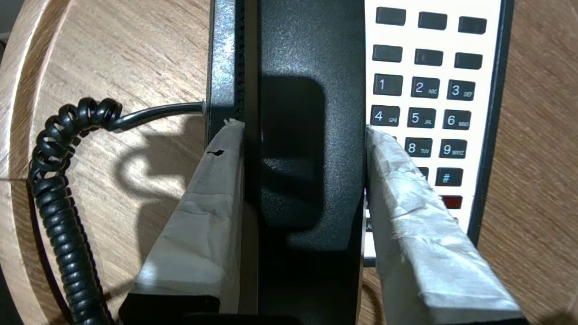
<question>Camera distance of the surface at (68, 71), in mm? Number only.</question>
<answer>205</answer>
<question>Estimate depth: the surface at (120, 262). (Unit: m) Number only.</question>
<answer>0.212</answer>
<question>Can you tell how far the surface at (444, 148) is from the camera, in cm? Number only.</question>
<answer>21.0</answer>
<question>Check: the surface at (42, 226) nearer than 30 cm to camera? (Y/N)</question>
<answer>Y</answer>
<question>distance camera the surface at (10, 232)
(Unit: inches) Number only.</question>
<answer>7.6</answer>
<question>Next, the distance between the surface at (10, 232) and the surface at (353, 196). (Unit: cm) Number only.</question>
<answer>19.0</answer>
